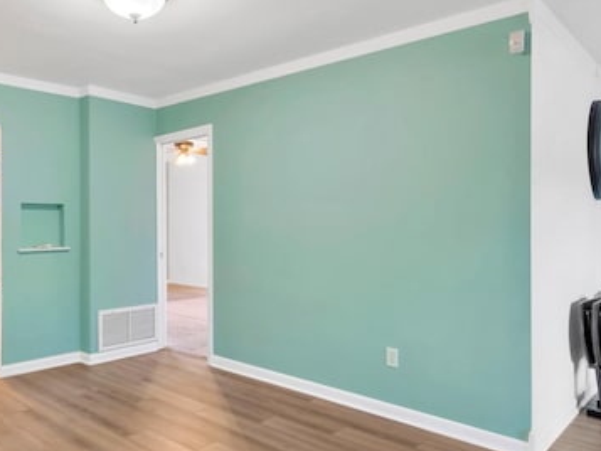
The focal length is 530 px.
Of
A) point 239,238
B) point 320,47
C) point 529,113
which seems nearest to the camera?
point 529,113

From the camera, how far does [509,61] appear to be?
10.3ft

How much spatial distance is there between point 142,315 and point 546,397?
3.29 metres

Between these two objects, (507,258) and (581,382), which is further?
(581,382)

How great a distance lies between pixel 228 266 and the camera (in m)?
4.51

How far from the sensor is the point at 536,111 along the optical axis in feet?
10.1

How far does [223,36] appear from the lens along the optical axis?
133 inches

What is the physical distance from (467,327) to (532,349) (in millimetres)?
346

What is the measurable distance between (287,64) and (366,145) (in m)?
0.94

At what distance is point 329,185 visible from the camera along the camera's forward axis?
12.7 feet

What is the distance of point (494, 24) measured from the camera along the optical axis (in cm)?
317

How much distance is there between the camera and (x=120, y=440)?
295cm

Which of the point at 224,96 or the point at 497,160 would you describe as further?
the point at 224,96

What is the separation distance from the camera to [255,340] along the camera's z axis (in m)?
4.32

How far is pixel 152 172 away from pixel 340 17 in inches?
101

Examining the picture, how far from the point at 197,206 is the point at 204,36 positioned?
7015mm

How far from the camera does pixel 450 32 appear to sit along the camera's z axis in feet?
10.9

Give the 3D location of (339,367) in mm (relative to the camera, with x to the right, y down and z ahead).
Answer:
(246, 994, 3806)

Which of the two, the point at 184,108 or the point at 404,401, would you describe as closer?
the point at 404,401

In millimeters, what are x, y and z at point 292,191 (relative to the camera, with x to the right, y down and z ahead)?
(-84, -263, 4063)

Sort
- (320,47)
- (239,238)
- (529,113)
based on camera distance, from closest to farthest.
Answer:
(529,113) < (320,47) < (239,238)

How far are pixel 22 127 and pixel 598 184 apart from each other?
4395 mm

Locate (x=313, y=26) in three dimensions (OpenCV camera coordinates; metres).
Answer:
(0.07, -1.23, 3.31)
